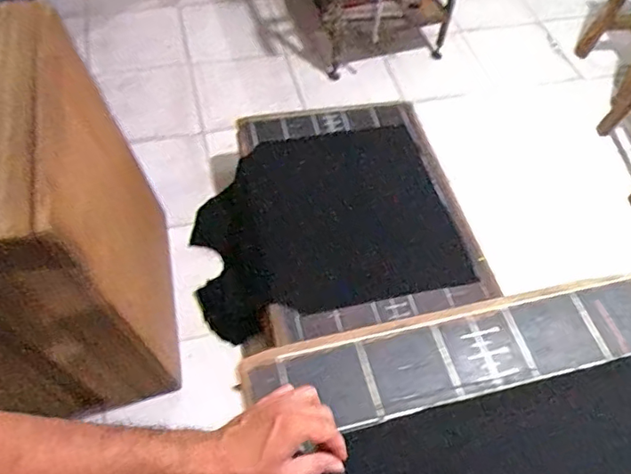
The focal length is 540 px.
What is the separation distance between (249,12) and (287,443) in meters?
2.31

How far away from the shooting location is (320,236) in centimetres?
166.6

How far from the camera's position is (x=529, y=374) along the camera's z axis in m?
0.67

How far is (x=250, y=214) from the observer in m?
1.76

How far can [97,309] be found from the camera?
1.05 m

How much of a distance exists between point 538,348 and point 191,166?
1612 mm

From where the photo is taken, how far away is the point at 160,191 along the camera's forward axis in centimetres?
201.9

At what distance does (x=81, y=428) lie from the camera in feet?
1.51

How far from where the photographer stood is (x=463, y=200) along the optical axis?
1.98 m

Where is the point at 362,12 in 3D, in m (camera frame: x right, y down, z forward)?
(0.183, -0.870, 2.104)

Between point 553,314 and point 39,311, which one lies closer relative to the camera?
point 553,314

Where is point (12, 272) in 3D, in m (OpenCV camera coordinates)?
(-0.498, 0.058, 0.891)

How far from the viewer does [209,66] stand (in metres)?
2.32

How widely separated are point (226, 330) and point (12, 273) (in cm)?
74.7

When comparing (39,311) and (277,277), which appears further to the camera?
(277,277)

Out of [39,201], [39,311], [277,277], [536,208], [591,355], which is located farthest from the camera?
[536,208]

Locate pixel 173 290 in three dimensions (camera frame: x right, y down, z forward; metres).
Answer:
(-0.424, 0.157, 1.614)

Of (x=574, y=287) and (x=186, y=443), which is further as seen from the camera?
(x=574, y=287)

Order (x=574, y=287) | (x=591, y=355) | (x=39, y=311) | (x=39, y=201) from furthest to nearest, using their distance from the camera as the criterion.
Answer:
(x=39, y=311), (x=39, y=201), (x=574, y=287), (x=591, y=355)

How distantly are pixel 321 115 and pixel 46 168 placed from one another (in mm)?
1019

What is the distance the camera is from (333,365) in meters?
0.66

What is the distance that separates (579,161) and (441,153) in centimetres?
54.9

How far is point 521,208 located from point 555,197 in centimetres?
15.3
